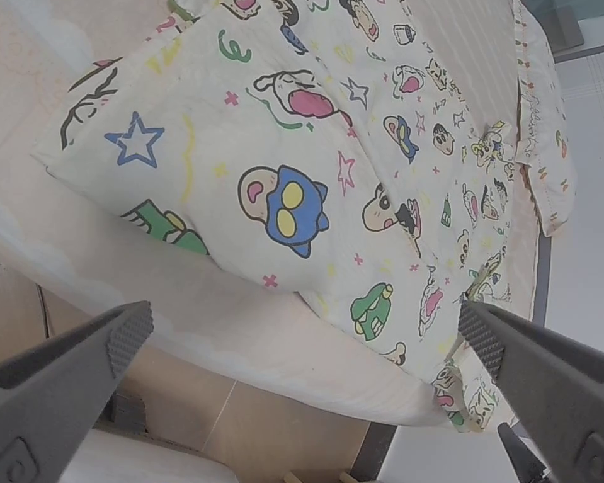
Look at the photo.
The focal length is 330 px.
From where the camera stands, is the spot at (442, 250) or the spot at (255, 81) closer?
spot at (255, 81)
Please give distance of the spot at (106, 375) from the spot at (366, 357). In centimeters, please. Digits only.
22.1
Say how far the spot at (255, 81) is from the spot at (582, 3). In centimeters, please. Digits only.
192.4
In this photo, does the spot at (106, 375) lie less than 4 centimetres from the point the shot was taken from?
no
